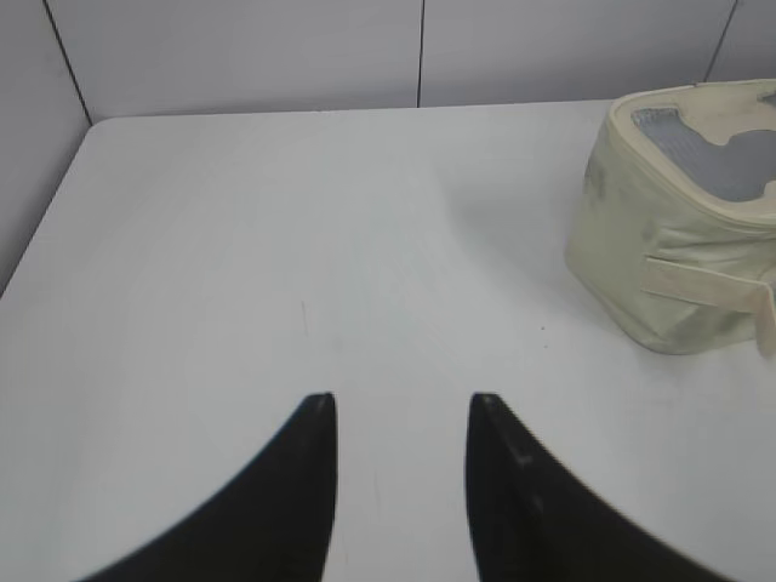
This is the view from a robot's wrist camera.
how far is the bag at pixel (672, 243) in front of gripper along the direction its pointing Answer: About 262 mm.
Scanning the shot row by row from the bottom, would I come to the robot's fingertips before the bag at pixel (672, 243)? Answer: Yes.
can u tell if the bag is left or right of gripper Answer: Right.
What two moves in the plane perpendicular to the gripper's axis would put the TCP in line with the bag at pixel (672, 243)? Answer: Right by 175 mm, down by 44 mm.
